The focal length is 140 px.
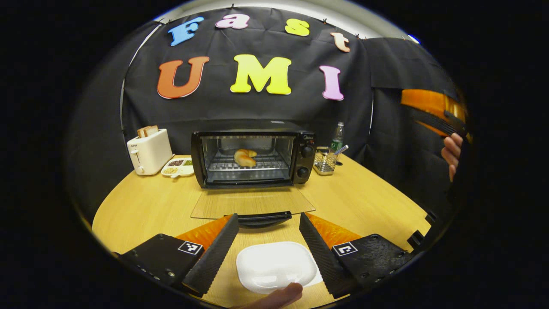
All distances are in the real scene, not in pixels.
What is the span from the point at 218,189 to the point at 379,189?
22.17 inches

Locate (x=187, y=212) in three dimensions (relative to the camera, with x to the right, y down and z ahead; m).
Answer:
(-0.208, 0.152, 0.262)

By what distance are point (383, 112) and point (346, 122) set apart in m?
0.322

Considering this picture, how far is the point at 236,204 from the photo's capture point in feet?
1.049

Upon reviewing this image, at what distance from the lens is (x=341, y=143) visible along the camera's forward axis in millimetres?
586

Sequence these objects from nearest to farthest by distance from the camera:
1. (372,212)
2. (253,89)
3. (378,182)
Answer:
(372,212), (378,182), (253,89)

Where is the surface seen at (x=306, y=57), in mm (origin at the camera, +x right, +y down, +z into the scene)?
(216, -717, 626)

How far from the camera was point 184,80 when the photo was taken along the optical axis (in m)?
0.501

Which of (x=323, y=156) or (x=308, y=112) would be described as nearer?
(x=323, y=156)

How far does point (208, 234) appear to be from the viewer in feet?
0.285

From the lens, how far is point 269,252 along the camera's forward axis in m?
0.173

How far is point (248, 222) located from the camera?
0.738ft

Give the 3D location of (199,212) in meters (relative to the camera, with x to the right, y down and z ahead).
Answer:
(-0.175, 0.151, 0.271)

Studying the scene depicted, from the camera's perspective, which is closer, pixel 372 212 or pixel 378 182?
pixel 372 212

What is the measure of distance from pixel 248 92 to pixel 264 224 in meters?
0.685

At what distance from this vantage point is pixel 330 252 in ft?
0.203

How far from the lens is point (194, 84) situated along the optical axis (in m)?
0.534

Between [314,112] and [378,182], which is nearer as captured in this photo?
[378,182]

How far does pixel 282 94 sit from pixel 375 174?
26.49 inches

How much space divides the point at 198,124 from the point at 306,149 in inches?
22.25

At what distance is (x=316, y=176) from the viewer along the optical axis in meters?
0.484

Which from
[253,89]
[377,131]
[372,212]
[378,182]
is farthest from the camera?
[377,131]

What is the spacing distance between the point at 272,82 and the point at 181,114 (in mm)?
535
